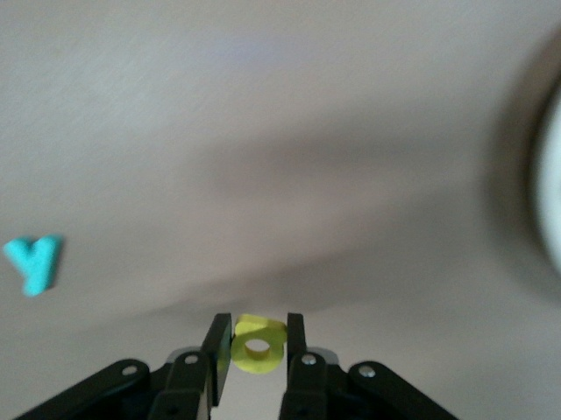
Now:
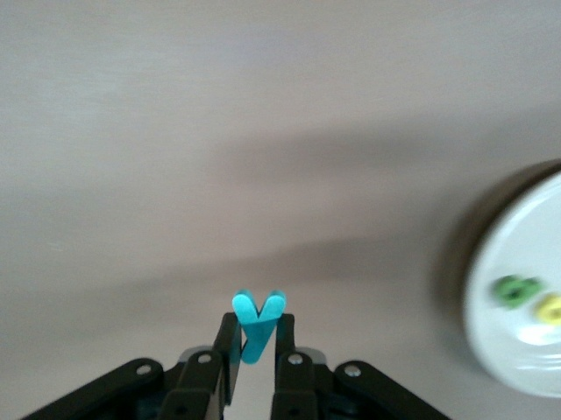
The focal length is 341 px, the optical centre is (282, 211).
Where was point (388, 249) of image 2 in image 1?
[412, 146]
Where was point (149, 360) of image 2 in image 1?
on the gripper
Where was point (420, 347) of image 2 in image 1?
[469, 280]
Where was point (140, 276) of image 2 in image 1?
[89, 219]
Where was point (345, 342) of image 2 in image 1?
[371, 283]
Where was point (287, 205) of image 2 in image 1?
[270, 97]
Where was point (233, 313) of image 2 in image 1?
on the gripper
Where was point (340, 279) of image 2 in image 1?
[353, 196]
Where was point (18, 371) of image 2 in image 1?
out of view
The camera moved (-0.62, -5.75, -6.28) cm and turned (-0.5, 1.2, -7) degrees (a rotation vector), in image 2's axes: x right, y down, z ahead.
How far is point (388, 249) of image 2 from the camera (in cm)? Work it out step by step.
Same point in image 1: (412, 146)
Lens distortion: small
Corrected for the turn = (412, 146) rotated by (0.5, -1.2, 7) degrees = (411, 159)
Parallax in y = 159 - 249 = -90 px
Pixels from centre = 159 - 211 = -52 px
Depth = (focal length * move down - pixels from centre * move ahead) / parallax = (341 * (-5.75) - (-52) * (-6.28)) / (-90) = (-1960.75 - 326.56) / (-90) = -2287.31 / (-90) = 25.4 cm
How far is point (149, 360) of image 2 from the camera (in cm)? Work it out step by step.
Same point in image 1: it moves with the camera, so can't triangulate
Estimated depth ~ 11.5 cm
